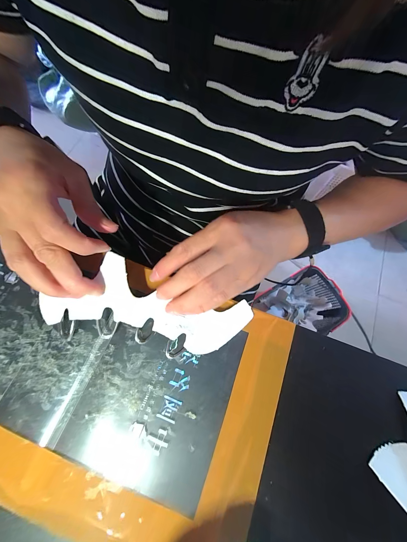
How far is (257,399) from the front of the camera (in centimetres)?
18.1

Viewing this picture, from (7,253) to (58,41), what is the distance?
0.161m

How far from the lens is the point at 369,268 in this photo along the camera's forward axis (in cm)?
107.3

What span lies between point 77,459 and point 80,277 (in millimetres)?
143

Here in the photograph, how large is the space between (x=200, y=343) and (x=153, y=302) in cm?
5.8

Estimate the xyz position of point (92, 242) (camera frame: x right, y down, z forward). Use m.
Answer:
(-0.085, -0.021, 0.157)

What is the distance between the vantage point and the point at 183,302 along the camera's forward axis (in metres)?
0.165

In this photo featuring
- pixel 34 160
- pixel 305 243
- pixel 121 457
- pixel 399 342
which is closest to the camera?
pixel 34 160

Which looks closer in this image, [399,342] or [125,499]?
[125,499]

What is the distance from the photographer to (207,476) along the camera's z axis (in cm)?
16.2

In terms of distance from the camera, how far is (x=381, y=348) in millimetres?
905

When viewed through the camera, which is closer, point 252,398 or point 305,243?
point 252,398

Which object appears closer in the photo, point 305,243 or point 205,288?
point 205,288

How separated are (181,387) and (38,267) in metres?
0.150

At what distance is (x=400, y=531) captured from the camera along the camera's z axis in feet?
0.592

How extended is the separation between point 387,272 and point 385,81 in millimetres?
1190

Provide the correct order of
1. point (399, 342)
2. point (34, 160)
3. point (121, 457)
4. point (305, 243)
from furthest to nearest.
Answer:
point (399, 342)
point (305, 243)
point (121, 457)
point (34, 160)

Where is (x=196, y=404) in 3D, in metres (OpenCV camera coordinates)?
(-0.006, 0.116, 0.178)

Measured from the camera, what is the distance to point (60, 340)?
187mm

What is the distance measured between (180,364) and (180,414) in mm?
39

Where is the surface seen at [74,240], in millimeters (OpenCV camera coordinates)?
(-91, -22, 146)

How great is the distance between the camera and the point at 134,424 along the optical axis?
0.170 metres

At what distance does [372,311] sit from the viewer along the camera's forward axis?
0.980 meters
